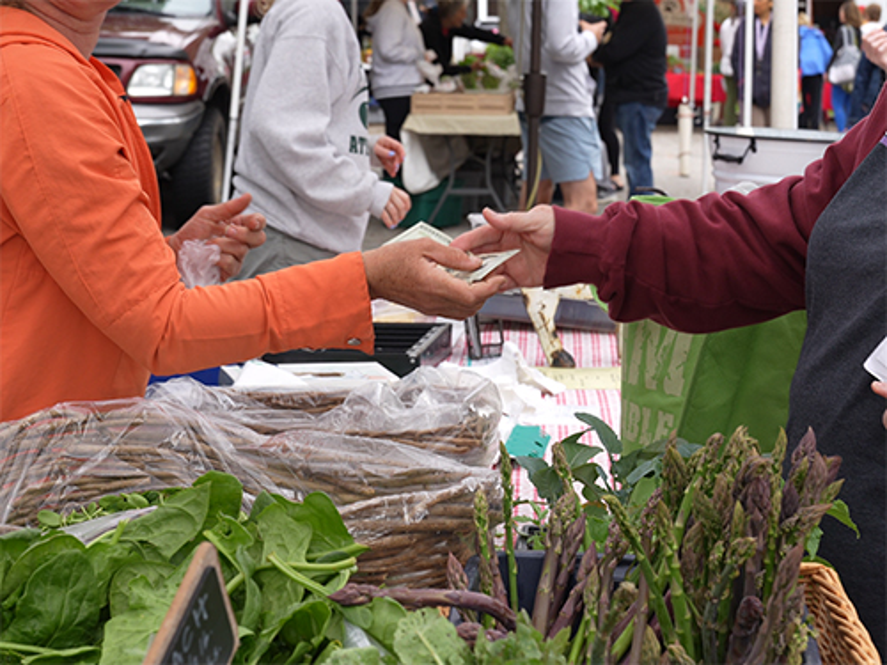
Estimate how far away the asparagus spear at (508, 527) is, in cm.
95.8
